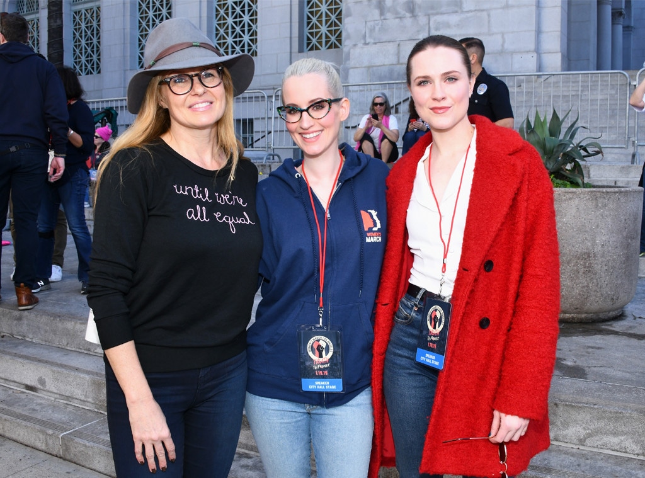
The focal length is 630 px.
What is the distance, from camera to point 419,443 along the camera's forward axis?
222 cm

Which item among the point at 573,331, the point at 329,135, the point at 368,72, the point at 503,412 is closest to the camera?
the point at 503,412

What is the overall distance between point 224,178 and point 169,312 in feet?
1.77

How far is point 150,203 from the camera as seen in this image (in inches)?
82.4

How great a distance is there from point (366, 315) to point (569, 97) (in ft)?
28.3

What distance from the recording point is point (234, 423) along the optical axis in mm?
2297

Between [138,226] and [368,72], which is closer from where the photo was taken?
[138,226]

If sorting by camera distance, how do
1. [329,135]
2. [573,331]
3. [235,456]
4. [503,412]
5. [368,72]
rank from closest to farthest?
[503,412], [329,135], [235,456], [573,331], [368,72]

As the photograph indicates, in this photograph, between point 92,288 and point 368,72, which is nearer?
point 92,288

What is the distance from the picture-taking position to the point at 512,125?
5.21 meters

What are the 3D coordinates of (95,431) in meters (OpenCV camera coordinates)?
(-1.43, 1.21, 3.94)

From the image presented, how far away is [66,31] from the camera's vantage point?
1798cm

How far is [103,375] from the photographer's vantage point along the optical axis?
4195 millimetres

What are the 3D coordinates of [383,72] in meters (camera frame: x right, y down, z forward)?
(1.12, -3.05, 11.49)

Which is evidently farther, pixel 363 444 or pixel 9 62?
pixel 9 62

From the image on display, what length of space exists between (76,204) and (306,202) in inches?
158

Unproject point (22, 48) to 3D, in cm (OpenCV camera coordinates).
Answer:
(-242, -154, 506)

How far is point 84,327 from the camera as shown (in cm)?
473

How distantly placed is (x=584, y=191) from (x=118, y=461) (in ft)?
11.8

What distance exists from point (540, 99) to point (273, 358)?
28.8 feet

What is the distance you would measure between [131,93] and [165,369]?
1044mm

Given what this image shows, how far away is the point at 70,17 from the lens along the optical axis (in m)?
18.1

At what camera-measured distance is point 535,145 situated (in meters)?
4.68
